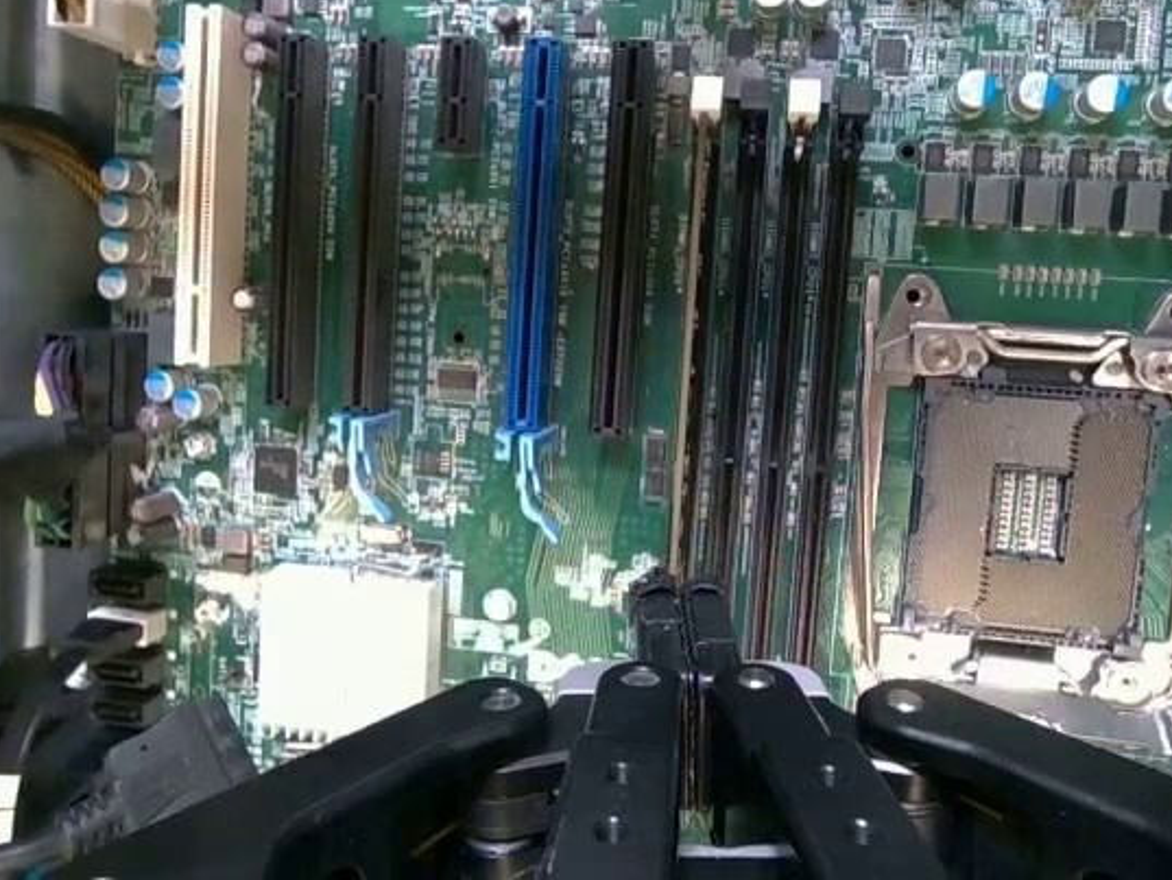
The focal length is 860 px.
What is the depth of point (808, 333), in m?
0.20
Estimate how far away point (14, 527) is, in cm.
21.6
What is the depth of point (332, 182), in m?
0.21
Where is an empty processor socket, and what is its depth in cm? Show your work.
Position in the image: (1026, 512)
Edge pixels: (1017, 637), (1042, 387)
Span in the image = √((1042 − 1017)² + (637 − 387)²) = 251 px
Real span ≈ 5.7 cm
Distance = focal length × real span ÷ span in the image = 860 × 5.7 ÷ 251 = 19.5 cm
